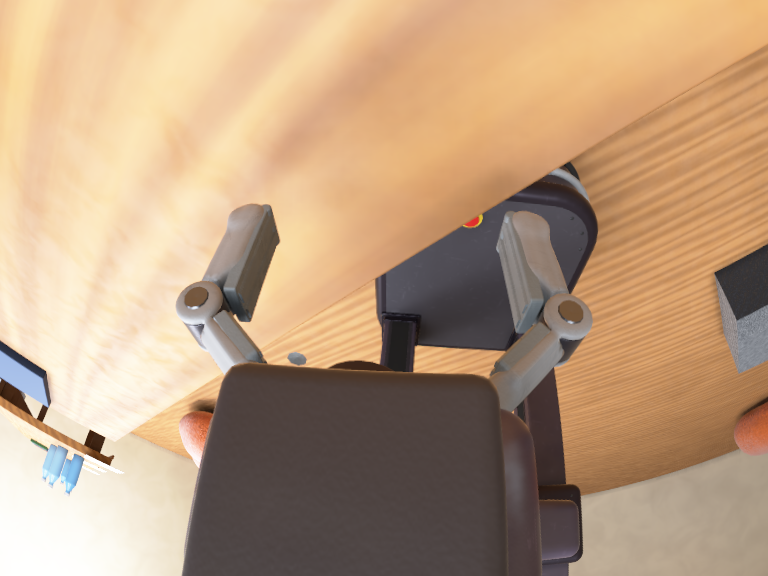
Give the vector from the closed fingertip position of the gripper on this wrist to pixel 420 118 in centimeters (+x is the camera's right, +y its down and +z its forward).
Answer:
(1.1, -3.5, 0.1)

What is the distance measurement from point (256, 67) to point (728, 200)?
1340mm

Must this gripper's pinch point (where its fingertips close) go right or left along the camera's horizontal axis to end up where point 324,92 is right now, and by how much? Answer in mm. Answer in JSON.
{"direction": "left", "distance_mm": 20}

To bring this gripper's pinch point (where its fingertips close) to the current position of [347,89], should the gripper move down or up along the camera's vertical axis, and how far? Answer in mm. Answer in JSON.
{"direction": "up", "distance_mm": 43}

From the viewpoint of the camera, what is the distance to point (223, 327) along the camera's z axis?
0.280 ft

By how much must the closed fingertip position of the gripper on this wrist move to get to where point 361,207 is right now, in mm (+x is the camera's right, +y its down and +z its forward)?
(-10, -11, 32)

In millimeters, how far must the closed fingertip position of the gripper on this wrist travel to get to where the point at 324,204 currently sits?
43

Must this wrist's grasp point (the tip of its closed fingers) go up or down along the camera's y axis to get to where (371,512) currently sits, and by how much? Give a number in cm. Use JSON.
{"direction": "down", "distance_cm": 4.0}

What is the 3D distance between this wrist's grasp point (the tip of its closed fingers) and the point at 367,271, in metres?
0.062

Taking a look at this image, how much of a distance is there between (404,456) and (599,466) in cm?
388.2

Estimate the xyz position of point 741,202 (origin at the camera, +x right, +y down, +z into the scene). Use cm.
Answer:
(111.9, -26.8, 84.2)

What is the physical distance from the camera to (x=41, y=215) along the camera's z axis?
0.168 m

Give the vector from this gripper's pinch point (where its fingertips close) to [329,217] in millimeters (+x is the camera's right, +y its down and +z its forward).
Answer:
(-23, -9, 38)

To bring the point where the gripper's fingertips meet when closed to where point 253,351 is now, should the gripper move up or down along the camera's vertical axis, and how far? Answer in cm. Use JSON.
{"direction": "down", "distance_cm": 3.4}

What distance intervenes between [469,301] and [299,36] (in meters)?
0.861

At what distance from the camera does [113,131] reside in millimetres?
127

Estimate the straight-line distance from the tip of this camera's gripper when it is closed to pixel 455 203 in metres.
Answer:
0.038

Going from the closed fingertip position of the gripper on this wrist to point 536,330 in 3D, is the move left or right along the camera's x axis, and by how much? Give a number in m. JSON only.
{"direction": "right", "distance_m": 0.034}

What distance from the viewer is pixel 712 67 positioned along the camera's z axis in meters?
0.082

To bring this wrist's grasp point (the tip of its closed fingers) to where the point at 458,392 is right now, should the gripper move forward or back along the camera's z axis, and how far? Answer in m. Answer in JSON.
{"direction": "back", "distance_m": 0.079}
